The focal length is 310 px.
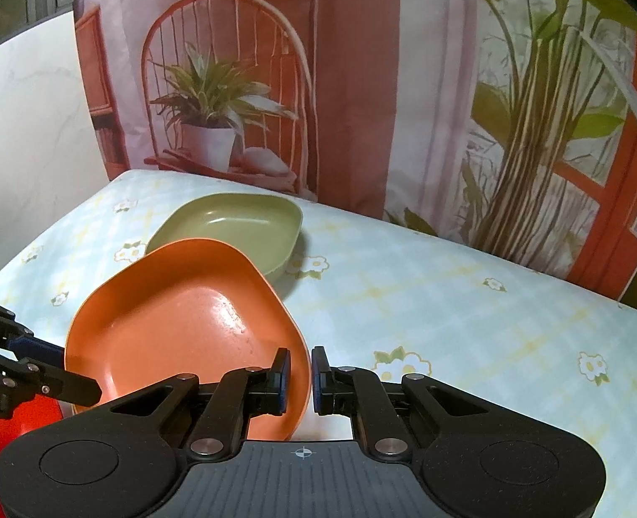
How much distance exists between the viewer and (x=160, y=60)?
450 millimetres

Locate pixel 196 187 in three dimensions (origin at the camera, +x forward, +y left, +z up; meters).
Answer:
(0.440, 0.182, 0.110)

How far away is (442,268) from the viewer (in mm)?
304

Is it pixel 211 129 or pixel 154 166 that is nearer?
pixel 211 129

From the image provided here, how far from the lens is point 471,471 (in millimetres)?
43

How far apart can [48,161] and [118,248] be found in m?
0.825

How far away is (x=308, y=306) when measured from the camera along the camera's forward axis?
261 mm

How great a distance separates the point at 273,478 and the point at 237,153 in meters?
0.524

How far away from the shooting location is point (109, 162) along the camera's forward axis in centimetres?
72.6

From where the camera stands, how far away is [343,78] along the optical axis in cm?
35.3

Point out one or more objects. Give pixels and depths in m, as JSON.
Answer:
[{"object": "orange plate", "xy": [180, 323], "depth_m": 0.171}]

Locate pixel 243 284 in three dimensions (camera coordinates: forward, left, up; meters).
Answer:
(0.173, 0.042, -0.014)

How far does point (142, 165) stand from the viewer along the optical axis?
66.7cm

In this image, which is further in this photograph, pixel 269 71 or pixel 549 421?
pixel 269 71

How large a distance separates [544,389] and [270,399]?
0.232 meters

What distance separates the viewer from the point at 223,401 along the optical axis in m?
0.071

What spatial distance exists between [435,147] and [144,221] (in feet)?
1.260

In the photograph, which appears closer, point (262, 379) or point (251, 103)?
point (262, 379)
